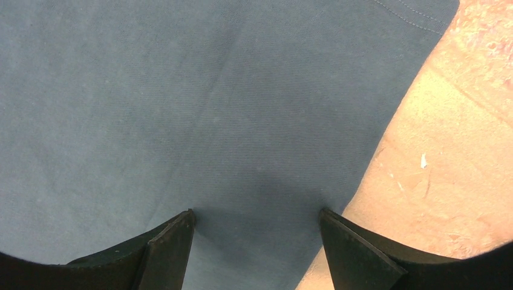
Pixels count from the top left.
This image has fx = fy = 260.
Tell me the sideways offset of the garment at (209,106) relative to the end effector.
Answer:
My estimate is 2.5 cm left.
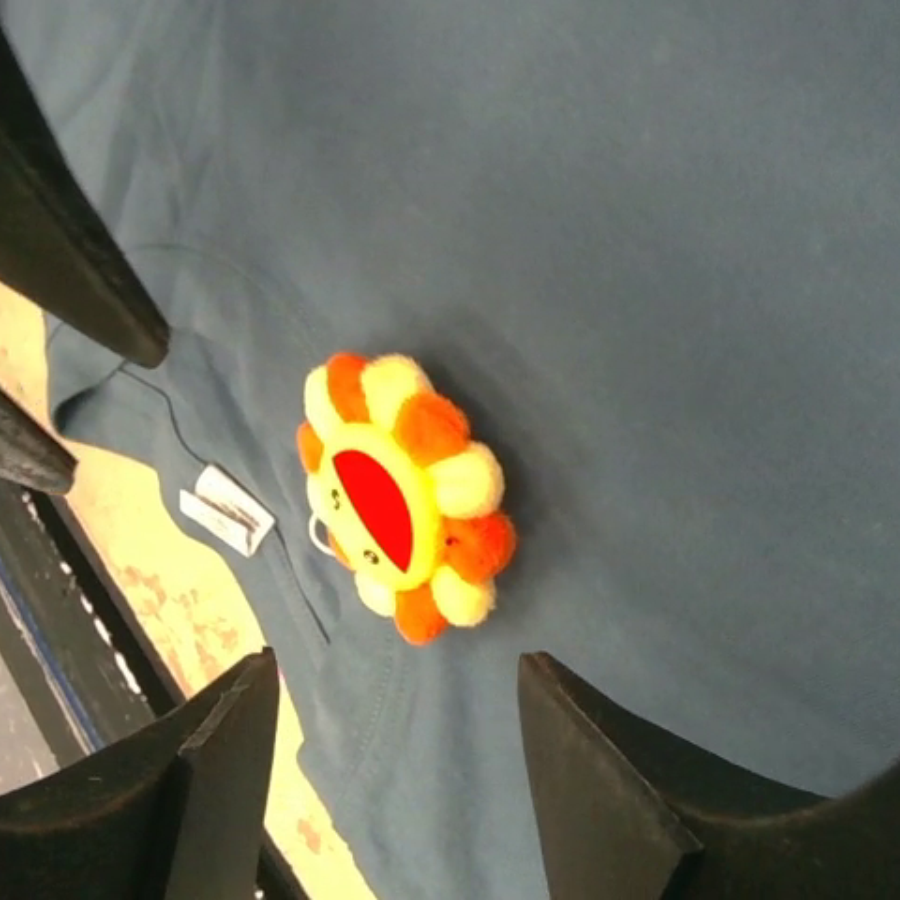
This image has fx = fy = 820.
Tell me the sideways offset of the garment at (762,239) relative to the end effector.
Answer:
My estimate is 6.0 cm right.
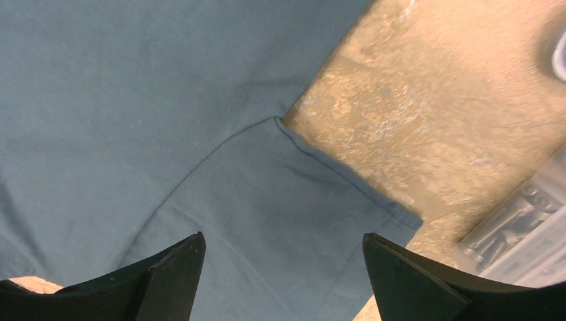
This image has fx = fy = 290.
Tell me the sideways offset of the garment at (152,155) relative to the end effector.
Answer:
My estimate is 7.8 cm left.
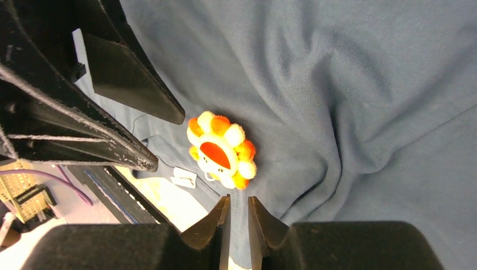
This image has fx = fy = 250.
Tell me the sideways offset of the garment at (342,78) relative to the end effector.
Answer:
My estimate is 5.6 cm right.
